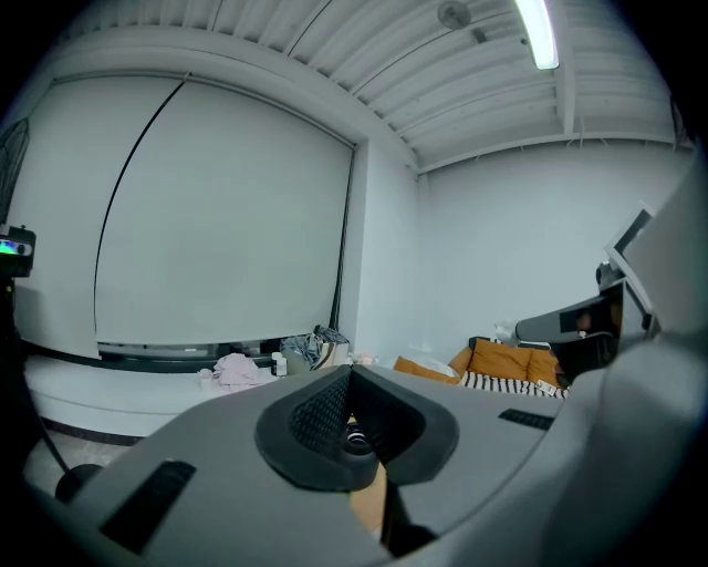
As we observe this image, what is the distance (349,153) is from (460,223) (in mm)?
1274

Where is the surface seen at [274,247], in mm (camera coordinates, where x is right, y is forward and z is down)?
(-471, 966, -243)

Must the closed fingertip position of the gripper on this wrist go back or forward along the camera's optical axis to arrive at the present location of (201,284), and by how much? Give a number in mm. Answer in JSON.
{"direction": "forward", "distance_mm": 578}

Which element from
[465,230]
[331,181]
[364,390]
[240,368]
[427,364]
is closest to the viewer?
[364,390]

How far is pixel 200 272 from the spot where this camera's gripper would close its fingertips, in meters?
0.971

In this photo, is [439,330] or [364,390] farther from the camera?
[439,330]

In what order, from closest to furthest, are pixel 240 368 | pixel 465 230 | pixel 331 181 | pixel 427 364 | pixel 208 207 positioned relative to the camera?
pixel 208 207
pixel 240 368
pixel 427 364
pixel 331 181
pixel 465 230

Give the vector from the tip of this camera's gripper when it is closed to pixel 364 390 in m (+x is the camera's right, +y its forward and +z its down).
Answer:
(0.000, -0.021, 0.008)

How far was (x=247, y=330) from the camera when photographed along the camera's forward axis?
860 millimetres

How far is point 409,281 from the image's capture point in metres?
1.623

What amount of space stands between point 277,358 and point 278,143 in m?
1.443

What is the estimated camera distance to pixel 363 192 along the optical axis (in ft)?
4.029

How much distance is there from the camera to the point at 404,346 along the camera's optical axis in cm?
159.3

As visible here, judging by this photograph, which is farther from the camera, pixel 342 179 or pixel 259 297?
pixel 342 179

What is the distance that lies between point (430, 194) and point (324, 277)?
60.39 inches

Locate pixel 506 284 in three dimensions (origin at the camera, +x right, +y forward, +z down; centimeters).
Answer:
(131.5, 111.8, -2.3)

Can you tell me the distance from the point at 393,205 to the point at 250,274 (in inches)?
51.82

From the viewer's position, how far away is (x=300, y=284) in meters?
1.101

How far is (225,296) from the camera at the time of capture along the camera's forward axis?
2.543 feet

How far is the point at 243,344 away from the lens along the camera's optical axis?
1002 mm

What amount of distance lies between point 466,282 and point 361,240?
105.2 centimetres

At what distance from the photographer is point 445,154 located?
1388 millimetres

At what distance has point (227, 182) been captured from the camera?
727 mm

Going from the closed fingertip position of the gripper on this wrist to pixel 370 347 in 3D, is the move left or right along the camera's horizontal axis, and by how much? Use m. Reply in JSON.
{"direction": "right", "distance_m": 0.139}

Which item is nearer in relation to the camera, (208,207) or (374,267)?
(208,207)

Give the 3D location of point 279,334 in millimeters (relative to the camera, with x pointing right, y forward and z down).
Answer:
(-460, 1001, 310)

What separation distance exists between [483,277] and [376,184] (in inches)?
49.13
